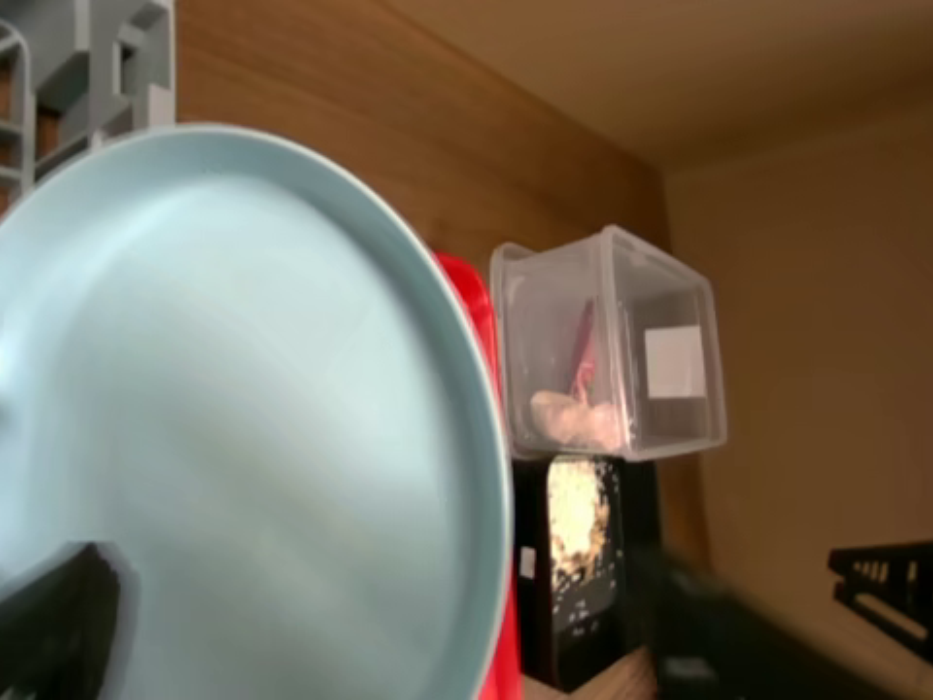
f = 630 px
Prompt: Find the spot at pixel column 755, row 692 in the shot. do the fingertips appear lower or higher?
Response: In the shot, the fingertips appear higher than the spot at pixel column 755, row 692.

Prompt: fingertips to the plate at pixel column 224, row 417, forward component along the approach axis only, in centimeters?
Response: The forward distance from the fingertips along the approach axis to the plate at pixel column 224, row 417 is 8.0 cm.

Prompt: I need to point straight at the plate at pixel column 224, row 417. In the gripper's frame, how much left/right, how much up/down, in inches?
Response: To line the gripper up with the plate at pixel column 224, row 417 in its own frame, it should move 1.7 in to the left and 0.9 in down.

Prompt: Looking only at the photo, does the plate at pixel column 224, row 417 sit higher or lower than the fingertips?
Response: The plate at pixel column 224, row 417 is higher in the photo.

